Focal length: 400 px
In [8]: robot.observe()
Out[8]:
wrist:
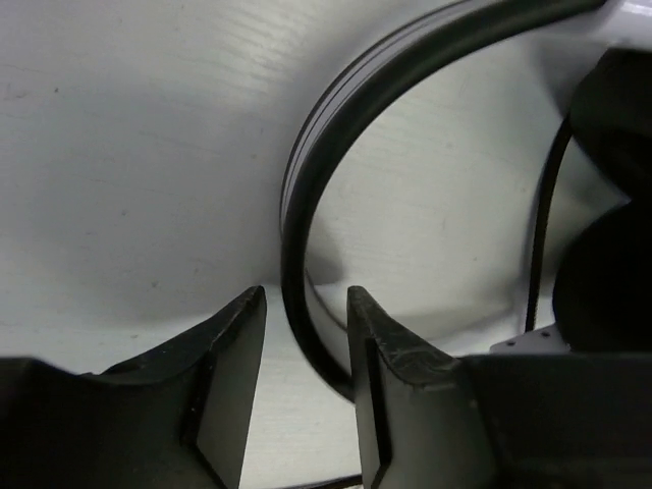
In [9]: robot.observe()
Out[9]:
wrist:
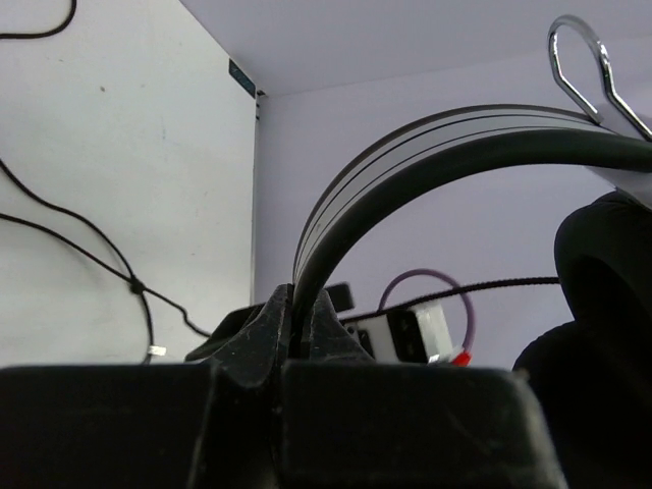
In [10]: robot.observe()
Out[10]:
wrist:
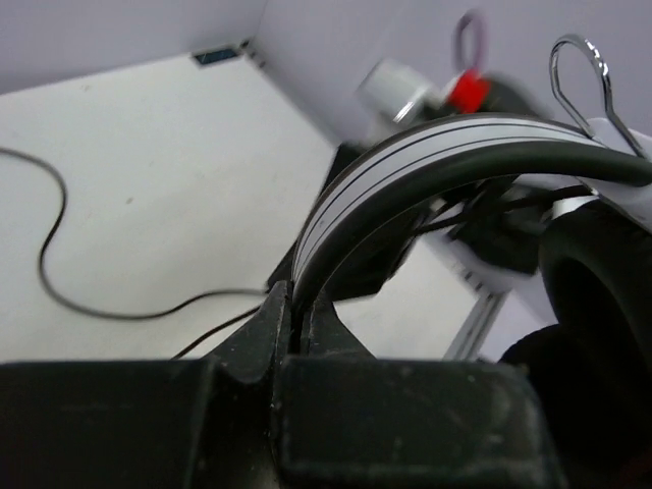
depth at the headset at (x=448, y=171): 9.8 cm.
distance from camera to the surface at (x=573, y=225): 14.6 cm.
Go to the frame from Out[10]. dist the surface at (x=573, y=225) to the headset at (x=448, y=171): 7.9 cm.
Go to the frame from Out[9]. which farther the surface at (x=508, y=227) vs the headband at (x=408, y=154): The surface at (x=508, y=227).
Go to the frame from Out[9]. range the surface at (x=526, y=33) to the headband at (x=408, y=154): 77.4 cm.
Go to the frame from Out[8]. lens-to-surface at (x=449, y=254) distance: 16.9 cm.
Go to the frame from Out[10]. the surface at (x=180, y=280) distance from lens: 51.8 cm.
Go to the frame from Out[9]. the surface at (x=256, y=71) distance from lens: 83.0 cm.
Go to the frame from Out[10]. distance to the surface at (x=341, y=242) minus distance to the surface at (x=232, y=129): -57.9 cm.
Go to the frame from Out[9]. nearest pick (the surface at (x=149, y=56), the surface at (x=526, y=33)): The surface at (x=149, y=56).
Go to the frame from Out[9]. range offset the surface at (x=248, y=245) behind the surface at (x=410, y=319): 53.0 cm.
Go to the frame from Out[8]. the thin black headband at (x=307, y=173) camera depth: 11.4 cm.
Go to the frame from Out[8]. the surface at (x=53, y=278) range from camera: 12.6 cm.
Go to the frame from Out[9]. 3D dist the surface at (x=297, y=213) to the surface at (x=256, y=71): 30.8 cm.
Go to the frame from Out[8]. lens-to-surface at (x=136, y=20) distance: 10.1 cm.
